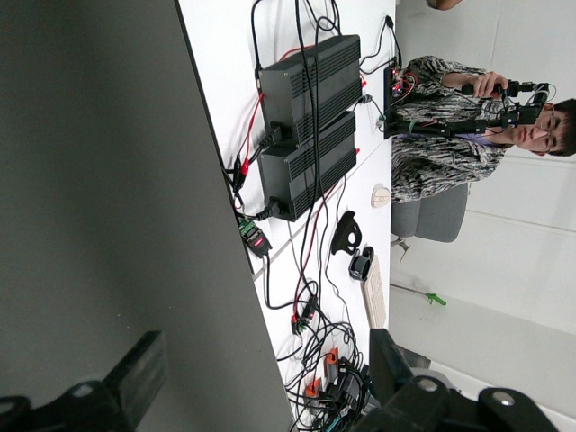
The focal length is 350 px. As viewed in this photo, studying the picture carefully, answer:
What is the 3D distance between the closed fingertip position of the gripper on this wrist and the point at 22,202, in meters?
0.271

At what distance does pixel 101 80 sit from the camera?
1.086 feet

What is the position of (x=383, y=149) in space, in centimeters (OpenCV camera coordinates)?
(27.6, -20.7, 103.5)

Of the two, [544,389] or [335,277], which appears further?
[544,389]

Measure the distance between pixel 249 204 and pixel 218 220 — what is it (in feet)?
0.246

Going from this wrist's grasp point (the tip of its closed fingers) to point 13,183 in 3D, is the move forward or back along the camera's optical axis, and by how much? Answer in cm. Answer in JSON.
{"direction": "forward", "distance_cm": 12.6}

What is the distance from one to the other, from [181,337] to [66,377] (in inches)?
6.05

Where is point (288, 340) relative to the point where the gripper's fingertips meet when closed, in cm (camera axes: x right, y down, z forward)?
(0.4, 21.2, 62.3)

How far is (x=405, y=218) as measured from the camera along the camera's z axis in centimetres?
209.2

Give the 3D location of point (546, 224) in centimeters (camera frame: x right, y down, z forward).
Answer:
(146.0, 2.9, 197.2)

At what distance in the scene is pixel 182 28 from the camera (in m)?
0.396

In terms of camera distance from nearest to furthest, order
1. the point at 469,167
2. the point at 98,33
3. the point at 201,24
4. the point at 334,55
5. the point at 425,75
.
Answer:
the point at 98,33, the point at 201,24, the point at 334,55, the point at 425,75, the point at 469,167

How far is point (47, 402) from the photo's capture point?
0.355m

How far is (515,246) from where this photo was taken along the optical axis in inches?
84.17

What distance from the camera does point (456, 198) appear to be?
1.971m

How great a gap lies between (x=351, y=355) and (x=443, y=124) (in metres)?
0.780

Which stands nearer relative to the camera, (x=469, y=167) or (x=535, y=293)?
(x=469, y=167)

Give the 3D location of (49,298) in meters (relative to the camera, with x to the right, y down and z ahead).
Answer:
(-0.234, 0.076, 0.335)

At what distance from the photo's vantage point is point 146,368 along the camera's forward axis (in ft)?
0.434

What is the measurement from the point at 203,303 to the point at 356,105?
571 millimetres

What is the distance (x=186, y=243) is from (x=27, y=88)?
24.2 centimetres

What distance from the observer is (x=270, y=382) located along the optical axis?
751mm

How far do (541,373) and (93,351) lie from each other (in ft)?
8.381

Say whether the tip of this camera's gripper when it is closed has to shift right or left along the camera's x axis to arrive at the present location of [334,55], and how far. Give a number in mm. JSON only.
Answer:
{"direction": "right", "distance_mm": 82}

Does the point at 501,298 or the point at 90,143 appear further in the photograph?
the point at 501,298

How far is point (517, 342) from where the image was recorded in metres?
2.269

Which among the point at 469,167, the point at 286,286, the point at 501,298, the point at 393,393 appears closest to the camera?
the point at 393,393
